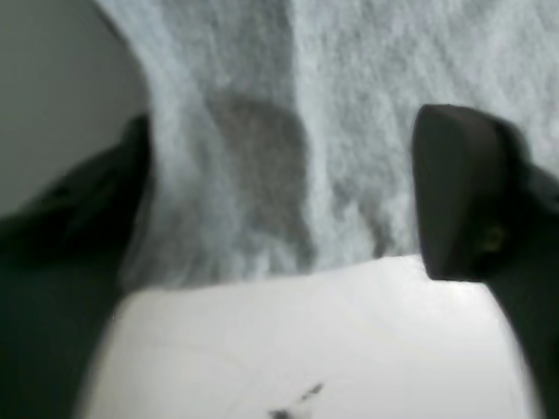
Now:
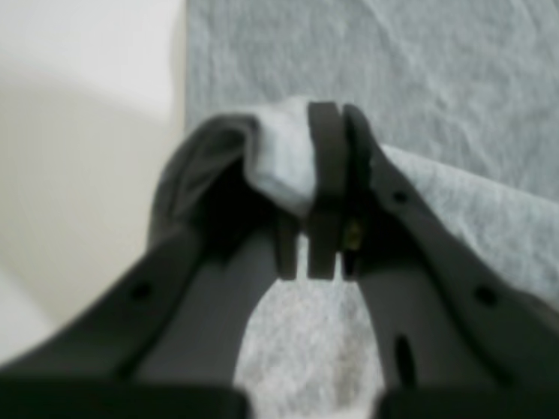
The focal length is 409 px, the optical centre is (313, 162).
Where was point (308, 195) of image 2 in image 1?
moved
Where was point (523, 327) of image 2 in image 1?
on the gripper
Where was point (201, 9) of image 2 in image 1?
out of view
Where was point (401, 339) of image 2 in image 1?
on the gripper
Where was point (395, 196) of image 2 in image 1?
on the gripper
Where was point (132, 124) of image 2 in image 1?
out of view
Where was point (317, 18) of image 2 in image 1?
out of view
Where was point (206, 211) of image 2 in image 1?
on the gripper
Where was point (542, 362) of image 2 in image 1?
on the gripper
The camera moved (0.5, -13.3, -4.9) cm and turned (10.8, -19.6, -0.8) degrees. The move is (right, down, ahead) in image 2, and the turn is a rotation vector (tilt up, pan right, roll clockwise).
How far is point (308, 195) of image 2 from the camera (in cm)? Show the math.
Same point in image 1: it moved, so can't triangulate
Depth ~ 9.1 cm
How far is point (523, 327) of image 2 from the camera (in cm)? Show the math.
Same point in image 1: it moves with the camera, so can't triangulate
Depth ~ 5.8 cm
